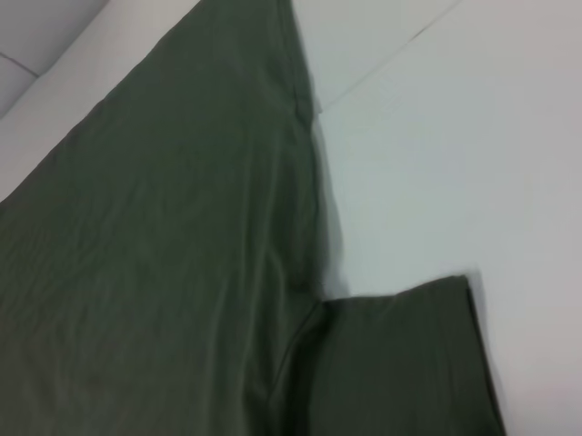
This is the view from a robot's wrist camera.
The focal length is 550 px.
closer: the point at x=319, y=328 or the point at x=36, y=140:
point at x=319, y=328
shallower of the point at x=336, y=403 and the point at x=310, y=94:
point at x=336, y=403
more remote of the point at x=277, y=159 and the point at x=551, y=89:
point at x=277, y=159
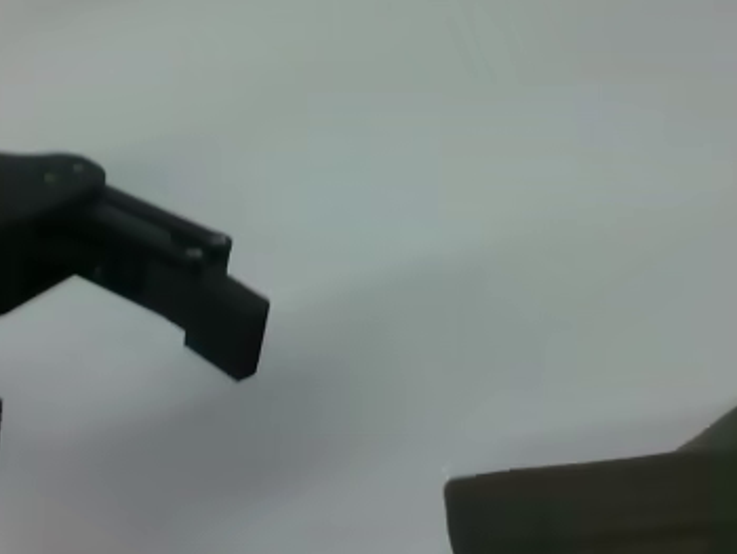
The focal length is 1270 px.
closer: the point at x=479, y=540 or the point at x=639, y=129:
point at x=479, y=540
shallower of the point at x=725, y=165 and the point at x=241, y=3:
point at x=725, y=165
